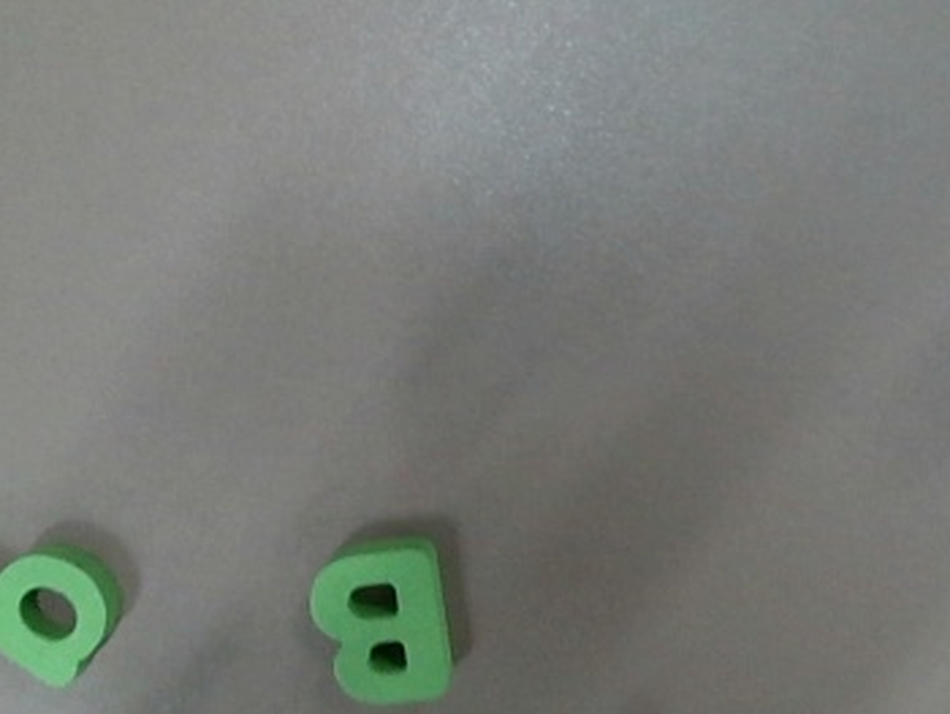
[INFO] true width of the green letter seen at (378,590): 2.4 cm.
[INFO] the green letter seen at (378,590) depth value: 21.3 cm.
